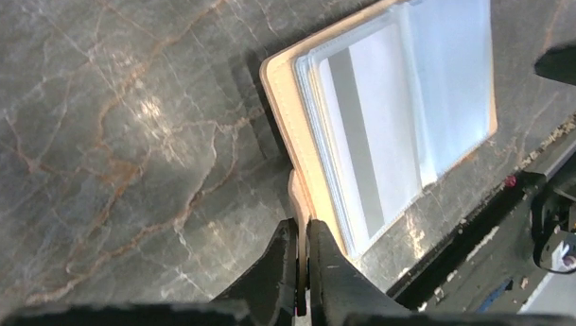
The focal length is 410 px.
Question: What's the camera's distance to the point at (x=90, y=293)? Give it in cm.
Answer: Roughly 13.4 cm.

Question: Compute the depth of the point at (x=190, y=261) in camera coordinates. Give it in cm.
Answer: Estimated at 15.4 cm.

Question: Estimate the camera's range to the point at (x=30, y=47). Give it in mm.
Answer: 114 mm from the camera.

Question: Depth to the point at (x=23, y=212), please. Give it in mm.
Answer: 119 mm.

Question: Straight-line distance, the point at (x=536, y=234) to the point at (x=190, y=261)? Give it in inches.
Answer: ~12.2 in

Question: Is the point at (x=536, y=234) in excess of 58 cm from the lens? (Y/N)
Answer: N

